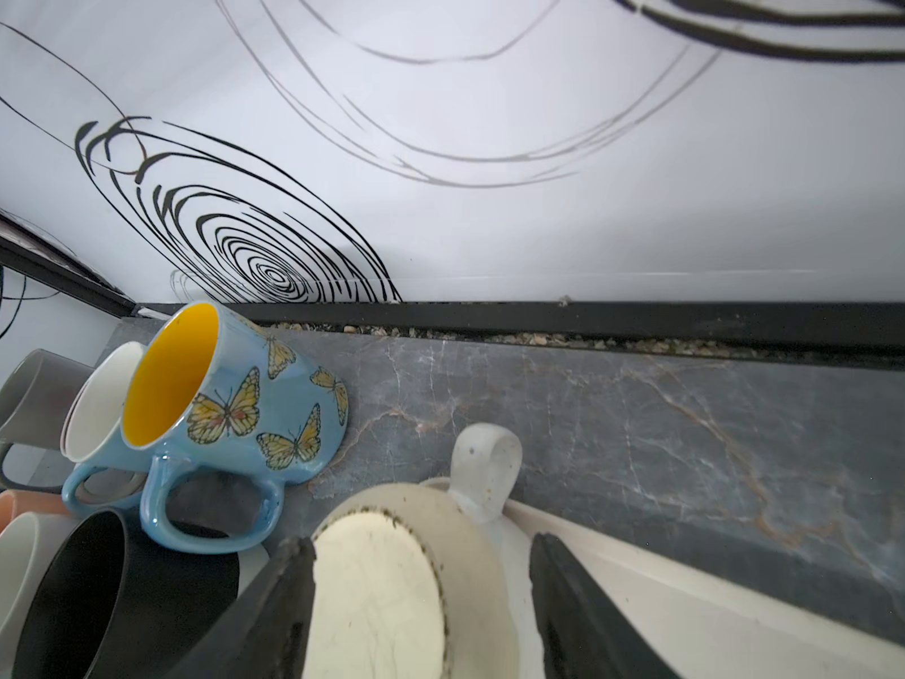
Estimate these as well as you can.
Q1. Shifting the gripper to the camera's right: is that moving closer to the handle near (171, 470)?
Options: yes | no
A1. no

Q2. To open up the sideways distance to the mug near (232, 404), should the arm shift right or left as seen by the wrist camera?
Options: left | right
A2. right

